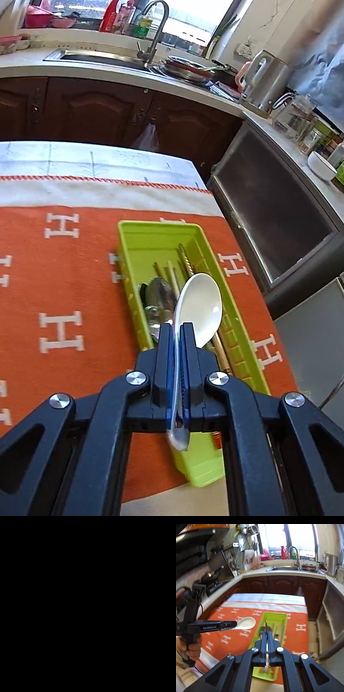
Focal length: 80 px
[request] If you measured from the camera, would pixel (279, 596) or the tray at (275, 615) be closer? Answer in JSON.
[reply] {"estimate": "tray at (275, 615)"}
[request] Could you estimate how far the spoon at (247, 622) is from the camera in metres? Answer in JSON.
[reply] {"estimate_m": 0.248}
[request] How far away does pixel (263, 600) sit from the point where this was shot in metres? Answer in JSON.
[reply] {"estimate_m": 0.591}
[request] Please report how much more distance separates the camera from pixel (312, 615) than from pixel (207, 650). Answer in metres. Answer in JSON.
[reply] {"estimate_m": 0.675}
